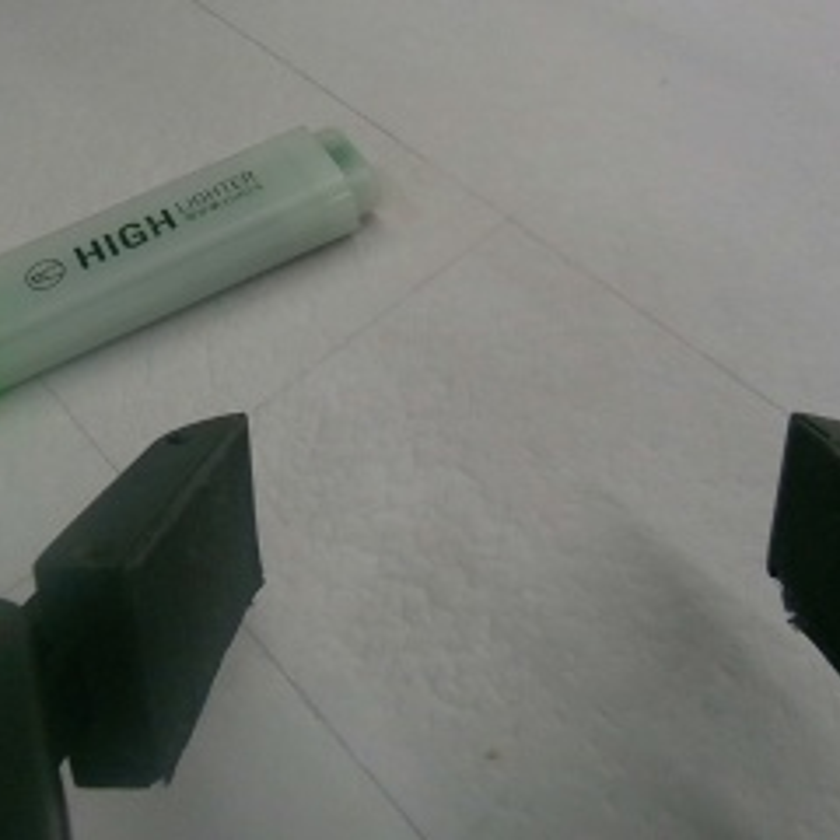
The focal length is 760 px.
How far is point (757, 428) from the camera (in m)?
0.136
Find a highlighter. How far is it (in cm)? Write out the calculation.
Position in the image: (36, 295)
Edge pixels: (14, 249), (65, 360)
Size in the image = √((65 - 14)² + (360 - 249)²) = 122 px
True size ≈ 2.3 cm
Distance = focal length × true size / size in the image = 760 × 2.3 / 122 = 14.3 cm
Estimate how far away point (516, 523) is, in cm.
12.7
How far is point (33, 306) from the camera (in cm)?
13.4
